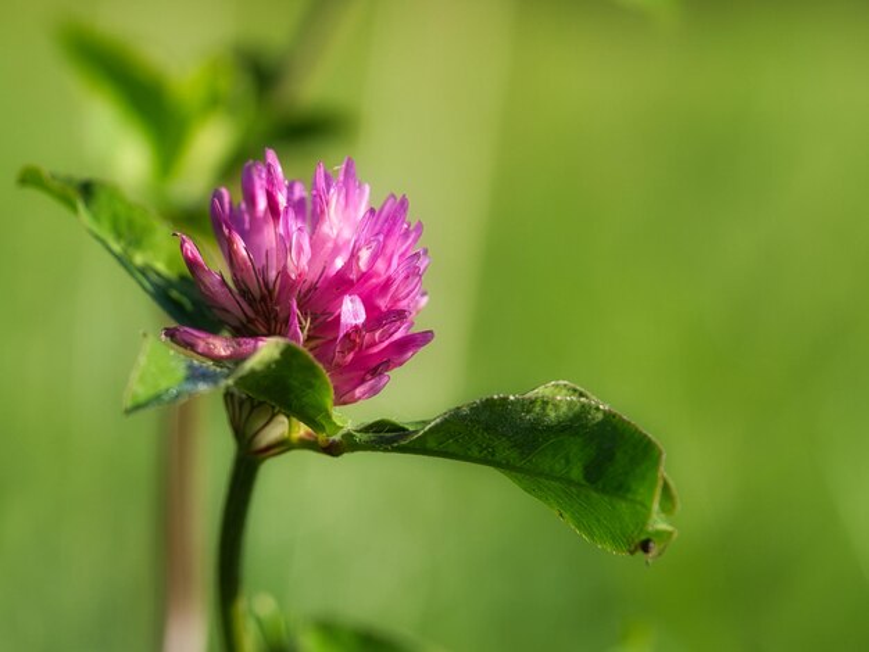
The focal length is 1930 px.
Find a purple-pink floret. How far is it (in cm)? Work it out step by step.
Position in the image: (313, 275)
Edges: (182, 236), (432, 333)
Size in the image = sqrt((432 - 182)^2 + (333 - 236)^2) = 268 px
Real size: about 2.5 cm
Distance = focal length * real size / size in the image = 1930 * 2.5 / 268 = 18.0 cm
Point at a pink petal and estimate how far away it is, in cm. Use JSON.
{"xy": [211, 283], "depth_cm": 18.0}
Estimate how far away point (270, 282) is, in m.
0.181
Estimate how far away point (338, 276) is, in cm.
18.0
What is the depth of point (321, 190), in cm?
18.1
